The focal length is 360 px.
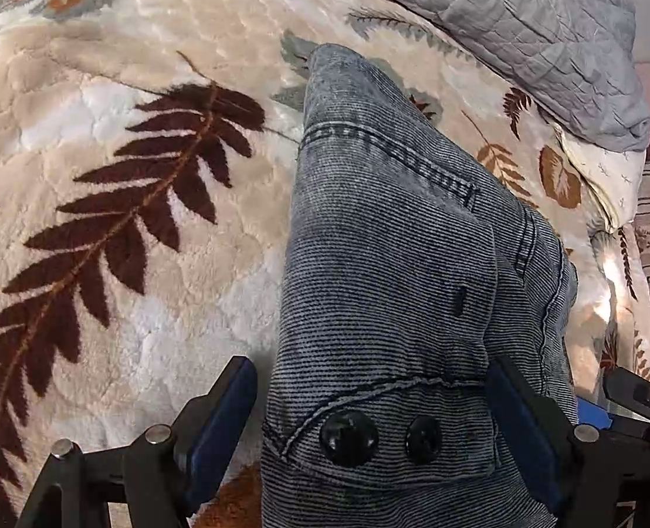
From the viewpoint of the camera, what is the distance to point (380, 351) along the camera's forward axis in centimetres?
9.5

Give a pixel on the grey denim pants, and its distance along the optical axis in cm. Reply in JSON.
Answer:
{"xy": [400, 309], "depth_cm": 10.4}

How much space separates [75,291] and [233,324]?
59mm

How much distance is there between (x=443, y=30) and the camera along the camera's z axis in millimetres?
371

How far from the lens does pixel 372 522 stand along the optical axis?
0.260 ft

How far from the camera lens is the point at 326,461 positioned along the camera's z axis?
0.268ft

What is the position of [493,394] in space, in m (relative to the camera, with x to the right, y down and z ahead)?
(0.051, 0.040, 0.097)

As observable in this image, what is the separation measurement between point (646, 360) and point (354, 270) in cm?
56.7

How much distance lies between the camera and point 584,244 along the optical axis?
13.73 inches

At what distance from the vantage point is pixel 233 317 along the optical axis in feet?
0.420

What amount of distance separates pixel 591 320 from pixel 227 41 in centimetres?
38.5

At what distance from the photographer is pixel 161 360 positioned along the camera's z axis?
108mm

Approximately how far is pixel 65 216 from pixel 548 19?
52.5cm

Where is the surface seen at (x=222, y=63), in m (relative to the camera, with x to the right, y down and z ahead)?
(-0.060, -0.110, 0.171)

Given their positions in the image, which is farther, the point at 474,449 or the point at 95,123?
the point at 95,123

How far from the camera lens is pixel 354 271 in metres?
0.102

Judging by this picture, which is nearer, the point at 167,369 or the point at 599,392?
the point at 167,369

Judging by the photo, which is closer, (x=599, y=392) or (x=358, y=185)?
(x=358, y=185)

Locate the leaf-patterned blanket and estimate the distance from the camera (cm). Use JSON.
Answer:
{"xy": [77, 110], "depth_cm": 11.7}
